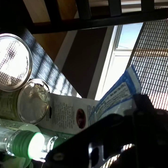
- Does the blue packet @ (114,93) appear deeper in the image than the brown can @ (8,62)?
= no
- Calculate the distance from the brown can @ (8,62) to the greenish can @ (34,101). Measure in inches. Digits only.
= 3.6
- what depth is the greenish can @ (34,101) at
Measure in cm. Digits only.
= 33.2
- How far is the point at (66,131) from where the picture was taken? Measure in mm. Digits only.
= 375
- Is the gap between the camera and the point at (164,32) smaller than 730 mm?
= no
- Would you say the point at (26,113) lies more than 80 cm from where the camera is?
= no
